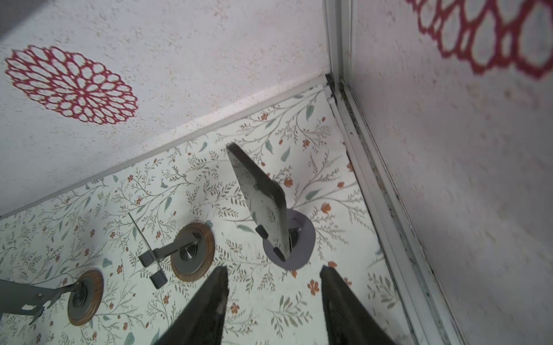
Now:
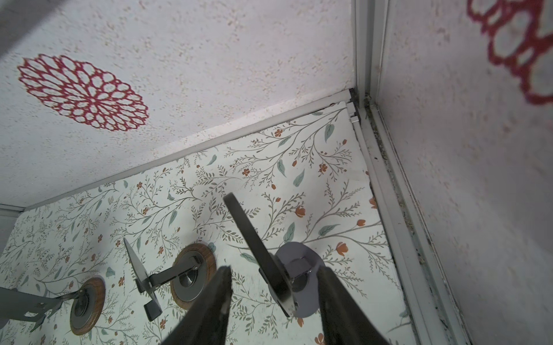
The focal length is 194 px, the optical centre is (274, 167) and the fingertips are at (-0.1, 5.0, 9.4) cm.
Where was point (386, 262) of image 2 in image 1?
[363, 213]
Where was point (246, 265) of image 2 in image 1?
[242, 234]
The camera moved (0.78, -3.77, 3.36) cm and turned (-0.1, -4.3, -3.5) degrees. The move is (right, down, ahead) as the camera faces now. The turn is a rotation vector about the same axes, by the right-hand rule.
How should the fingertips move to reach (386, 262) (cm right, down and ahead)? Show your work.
In image 1: (363, 213)
Lens distortion: small, but non-square pixels can throw off triangulation
Depth ≈ 23.5 cm
Right of the camera ≈ 13.6 cm
Down from the camera ≈ 10.9 cm
Offset = (right, down, depth) − fingertips = (13.6, 10.9, 23.5) − (-0.1, 5.0, 9.4) = (13.7, 5.9, 14.1) cm
Would closing now pinch that exact spot? no
